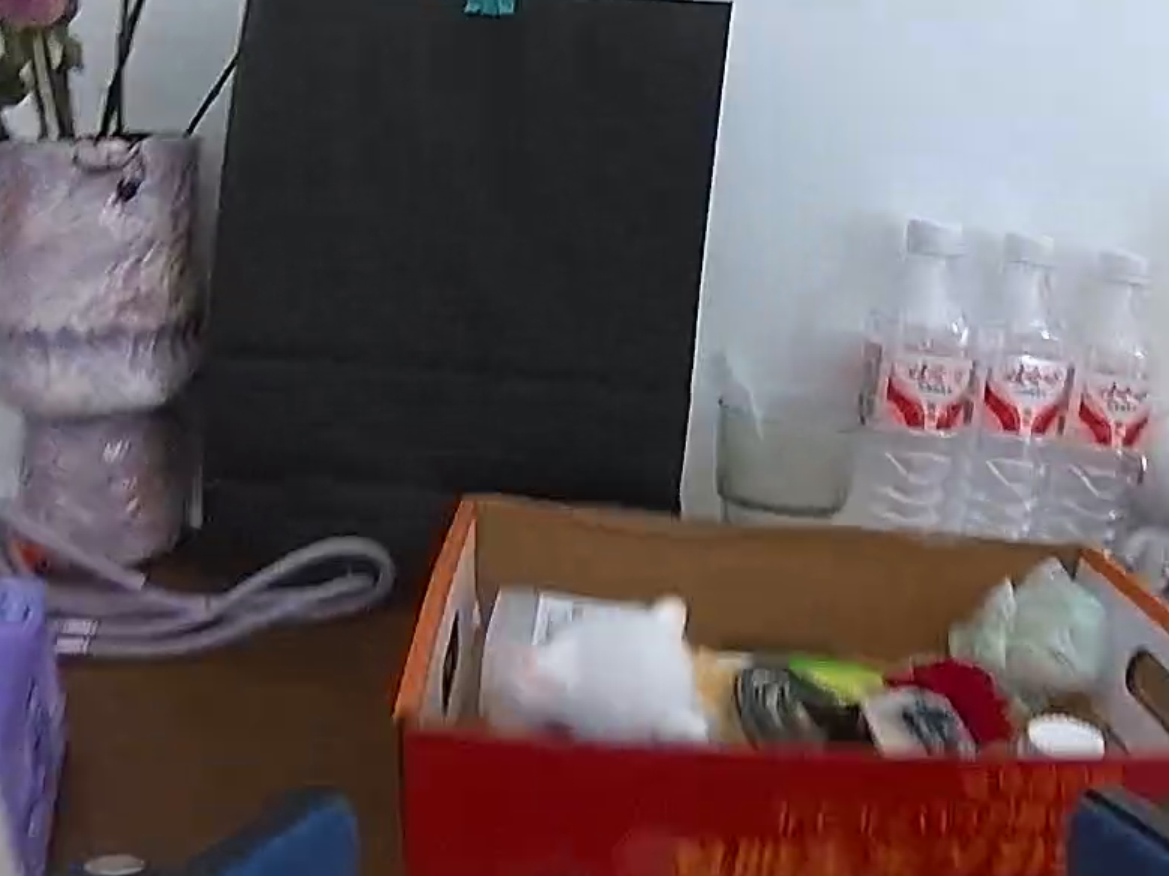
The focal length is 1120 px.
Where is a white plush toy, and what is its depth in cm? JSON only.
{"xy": [613, 678], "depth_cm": 32.8}
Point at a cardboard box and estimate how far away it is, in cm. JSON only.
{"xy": [495, 813], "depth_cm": 33.3}
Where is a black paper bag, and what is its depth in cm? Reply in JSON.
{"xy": [462, 218], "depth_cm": 52.7}
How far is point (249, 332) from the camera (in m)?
0.528
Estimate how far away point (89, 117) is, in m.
0.555
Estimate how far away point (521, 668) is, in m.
0.326
